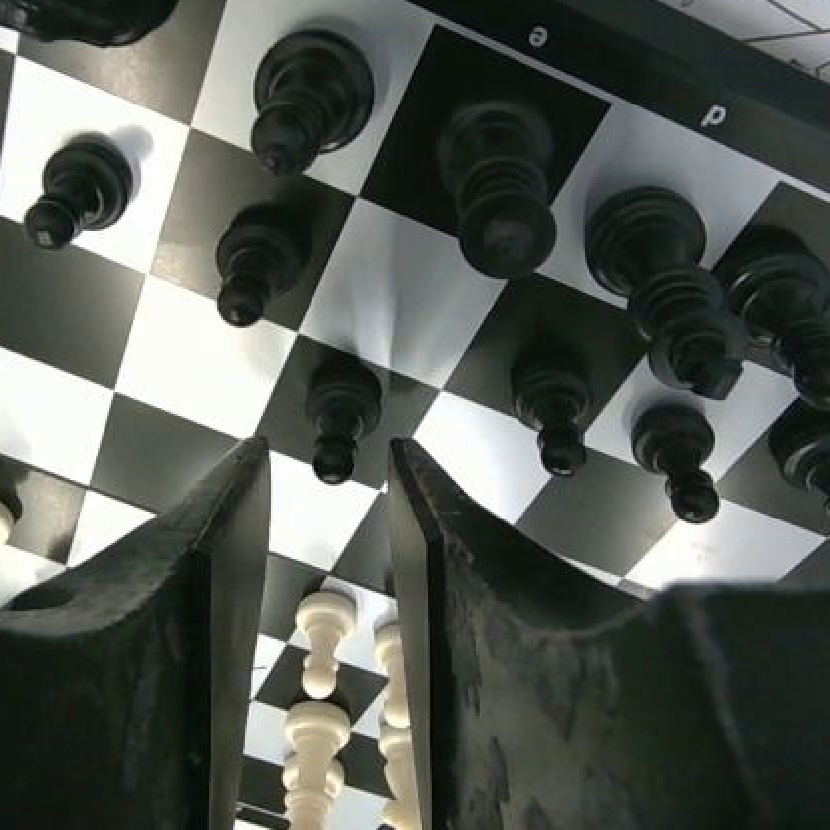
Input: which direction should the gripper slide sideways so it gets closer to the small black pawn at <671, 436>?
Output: right
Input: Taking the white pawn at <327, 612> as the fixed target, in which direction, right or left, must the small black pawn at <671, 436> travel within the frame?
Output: left
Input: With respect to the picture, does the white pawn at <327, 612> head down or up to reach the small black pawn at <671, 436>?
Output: up
